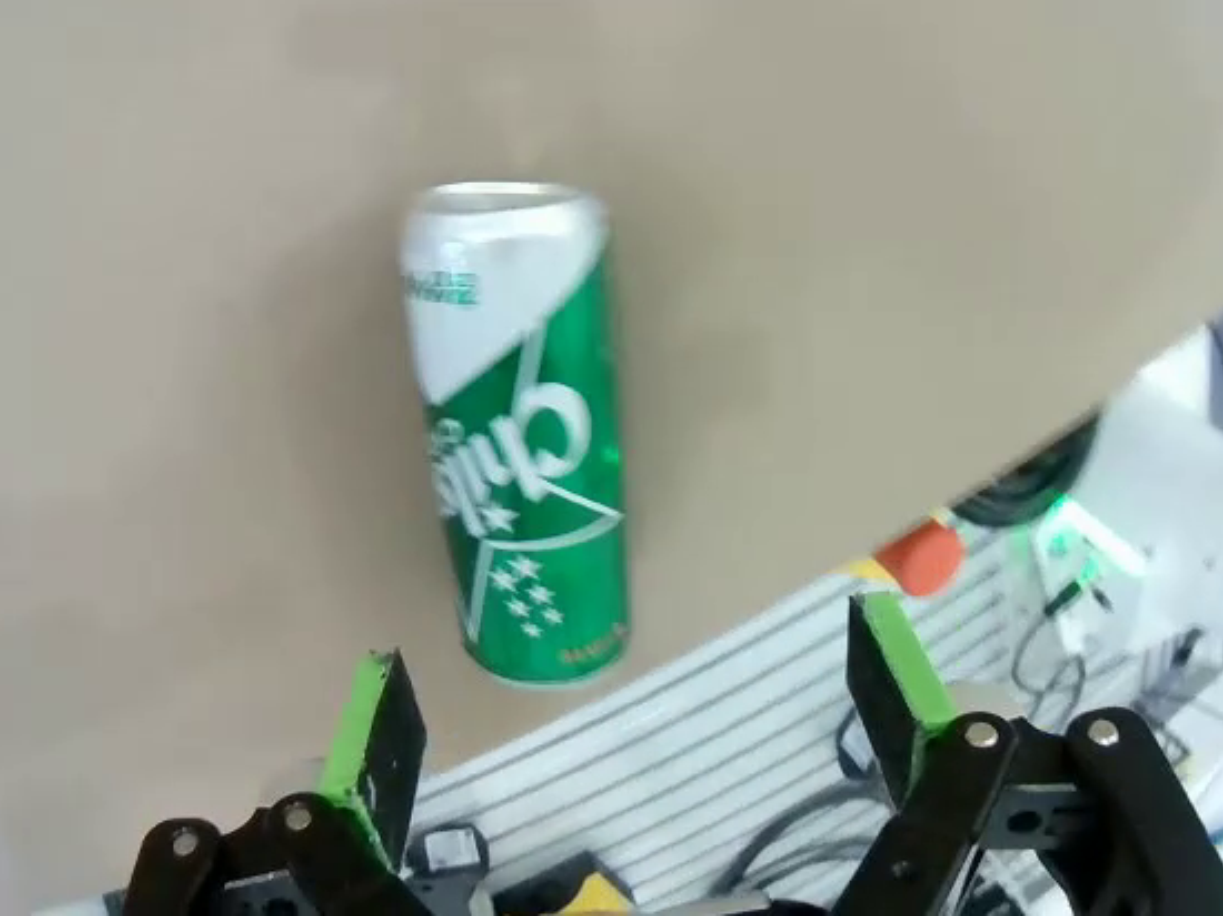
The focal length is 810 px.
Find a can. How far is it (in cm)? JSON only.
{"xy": [503, 259], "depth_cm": 17.5}
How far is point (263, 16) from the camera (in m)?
0.18
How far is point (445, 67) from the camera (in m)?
0.20
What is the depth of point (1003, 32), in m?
0.25
